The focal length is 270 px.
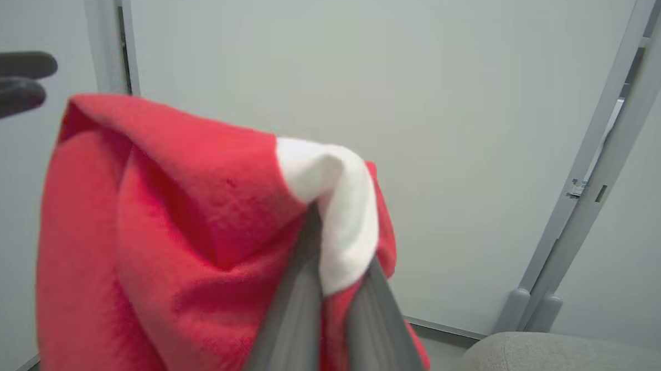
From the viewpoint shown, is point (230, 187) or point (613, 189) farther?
point (613, 189)

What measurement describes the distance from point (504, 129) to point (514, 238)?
23.8 cm

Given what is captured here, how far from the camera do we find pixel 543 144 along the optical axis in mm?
517

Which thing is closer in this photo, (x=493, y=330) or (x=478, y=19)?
(x=478, y=19)

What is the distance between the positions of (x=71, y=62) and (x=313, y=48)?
45.3 cm

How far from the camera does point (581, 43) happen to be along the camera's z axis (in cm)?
44.7

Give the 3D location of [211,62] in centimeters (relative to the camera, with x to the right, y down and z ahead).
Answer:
(-26.2, -27.1, 58.4)

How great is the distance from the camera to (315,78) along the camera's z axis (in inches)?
21.83

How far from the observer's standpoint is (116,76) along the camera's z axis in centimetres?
59.7

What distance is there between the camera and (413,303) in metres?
0.696

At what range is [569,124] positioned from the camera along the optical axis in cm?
49.6

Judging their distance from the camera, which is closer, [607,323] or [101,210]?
[101,210]

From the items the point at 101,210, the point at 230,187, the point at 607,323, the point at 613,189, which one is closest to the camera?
the point at 230,187

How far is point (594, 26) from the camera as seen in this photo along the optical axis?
43.4 cm

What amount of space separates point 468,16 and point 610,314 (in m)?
0.709

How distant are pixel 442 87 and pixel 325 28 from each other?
9.79 inches

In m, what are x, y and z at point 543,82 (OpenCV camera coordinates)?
(0.382, -0.184, 0.481)

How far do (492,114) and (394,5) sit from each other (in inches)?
10.69

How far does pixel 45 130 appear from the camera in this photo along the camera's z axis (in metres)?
0.450

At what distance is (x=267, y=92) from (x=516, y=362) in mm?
618

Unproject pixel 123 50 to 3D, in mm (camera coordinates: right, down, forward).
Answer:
(-483, -317, 602)

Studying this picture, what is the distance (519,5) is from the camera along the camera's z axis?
44.3 cm

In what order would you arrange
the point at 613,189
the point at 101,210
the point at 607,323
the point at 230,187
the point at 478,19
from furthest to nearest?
the point at 607,323
the point at 613,189
the point at 478,19
the point at 101,210
the point at 230,187
